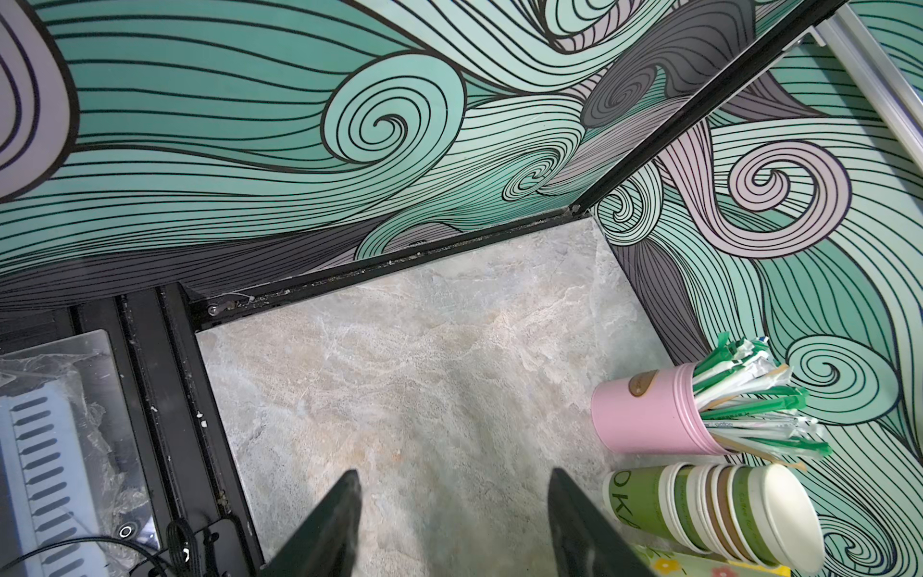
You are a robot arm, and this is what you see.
The off-center distance of the green cup at pixel [742, 479] from the gripper centerline is 11.5 in right.
The axial distance from the jaws to the green cup at pixel [742, 479] is 5.9 in.
